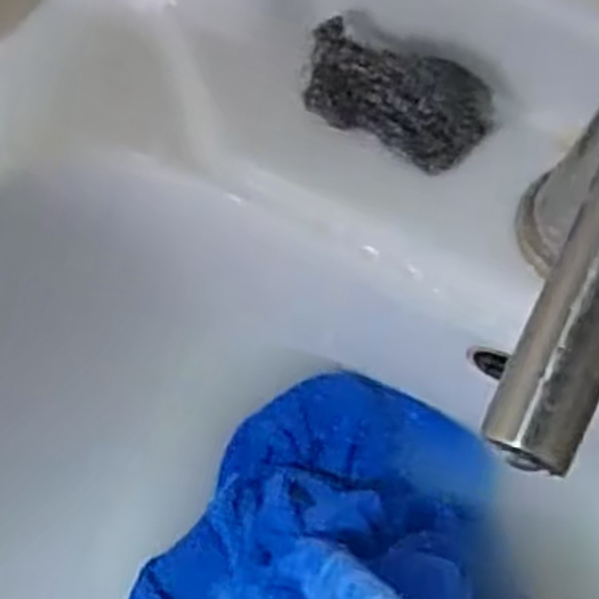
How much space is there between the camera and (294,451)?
50.3 centimetres

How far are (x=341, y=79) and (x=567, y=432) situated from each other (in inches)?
7.76

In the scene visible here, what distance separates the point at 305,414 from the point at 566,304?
22.4cm

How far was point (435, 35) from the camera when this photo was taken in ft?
1.398

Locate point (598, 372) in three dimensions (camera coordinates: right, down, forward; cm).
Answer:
(9.1, 2.2, 29.9)

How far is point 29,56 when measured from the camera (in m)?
0.449

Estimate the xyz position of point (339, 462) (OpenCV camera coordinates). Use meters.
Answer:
(0.021, 0.082, 0.504)

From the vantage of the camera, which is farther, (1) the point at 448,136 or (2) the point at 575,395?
(1) the point at 448,136

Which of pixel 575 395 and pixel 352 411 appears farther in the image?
pixel 352 411

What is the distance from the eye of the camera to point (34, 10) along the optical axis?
0.451 m

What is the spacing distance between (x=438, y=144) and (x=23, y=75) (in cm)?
18.9

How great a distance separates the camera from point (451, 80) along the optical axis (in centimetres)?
41.3

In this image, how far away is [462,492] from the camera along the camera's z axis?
496mm

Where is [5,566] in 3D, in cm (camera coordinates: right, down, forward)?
(-13.5, 12.3, 46.8)

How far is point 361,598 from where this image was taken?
15.39 inches

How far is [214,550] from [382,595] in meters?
0.120

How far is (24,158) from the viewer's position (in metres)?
0.449

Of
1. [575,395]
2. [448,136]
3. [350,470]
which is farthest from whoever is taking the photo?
[350,470]

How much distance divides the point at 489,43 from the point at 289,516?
0.233 meters

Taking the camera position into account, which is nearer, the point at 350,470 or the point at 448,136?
the point at 448,136

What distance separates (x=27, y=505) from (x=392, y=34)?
0.274 meters

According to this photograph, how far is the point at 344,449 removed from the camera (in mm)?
505

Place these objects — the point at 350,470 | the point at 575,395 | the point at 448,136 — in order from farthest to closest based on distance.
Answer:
the point at 350,470, the point at 448,136, the point at 575,395
